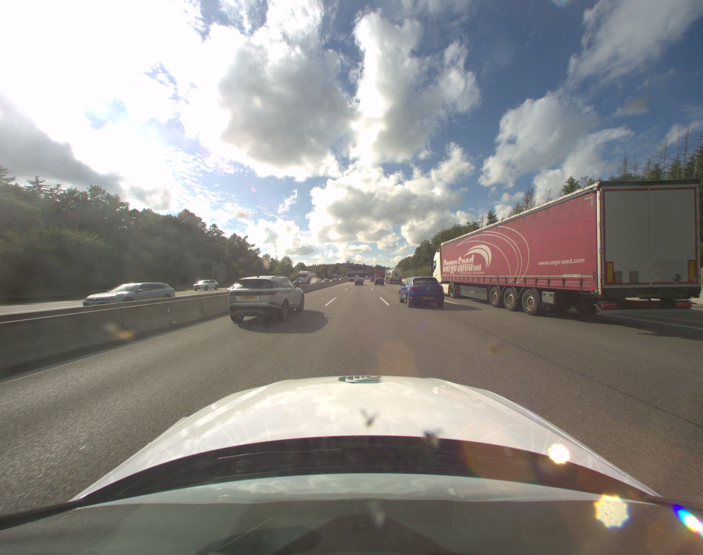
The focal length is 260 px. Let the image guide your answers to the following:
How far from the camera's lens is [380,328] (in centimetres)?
790

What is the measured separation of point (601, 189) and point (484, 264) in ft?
22.2

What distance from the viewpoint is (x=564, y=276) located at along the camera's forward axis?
8269 millimetres

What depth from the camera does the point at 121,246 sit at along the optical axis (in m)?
48.3

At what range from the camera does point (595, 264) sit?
23.3ft

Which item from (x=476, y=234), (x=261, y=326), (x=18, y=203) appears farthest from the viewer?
(x=18, y=203)

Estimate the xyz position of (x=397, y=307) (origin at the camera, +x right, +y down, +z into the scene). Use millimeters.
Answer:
(2074, 1550, 13262)

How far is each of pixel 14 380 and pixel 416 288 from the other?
1106 centimetres

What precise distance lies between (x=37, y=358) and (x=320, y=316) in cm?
727

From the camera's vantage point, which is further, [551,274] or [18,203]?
[18,203]

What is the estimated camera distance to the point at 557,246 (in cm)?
849

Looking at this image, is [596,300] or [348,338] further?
[596,300]

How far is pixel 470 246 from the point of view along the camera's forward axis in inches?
593

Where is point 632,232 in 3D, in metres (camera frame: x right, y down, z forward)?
(6.43, -1.00, 6.12)

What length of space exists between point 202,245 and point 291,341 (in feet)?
235

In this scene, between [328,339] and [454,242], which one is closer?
[328,339]

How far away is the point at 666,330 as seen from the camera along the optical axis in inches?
272

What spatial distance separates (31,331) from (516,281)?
45.9 ft

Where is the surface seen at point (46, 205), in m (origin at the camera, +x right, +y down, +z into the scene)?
(-51.56, -11.67, 43.78)

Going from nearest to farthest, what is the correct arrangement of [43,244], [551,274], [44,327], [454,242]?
1. [44,327]
2. [551,274]
3. [454,242]
4. [43,244]

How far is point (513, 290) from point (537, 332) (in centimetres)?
449

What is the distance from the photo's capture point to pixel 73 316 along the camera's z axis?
19.2 ft

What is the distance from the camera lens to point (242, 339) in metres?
6.89
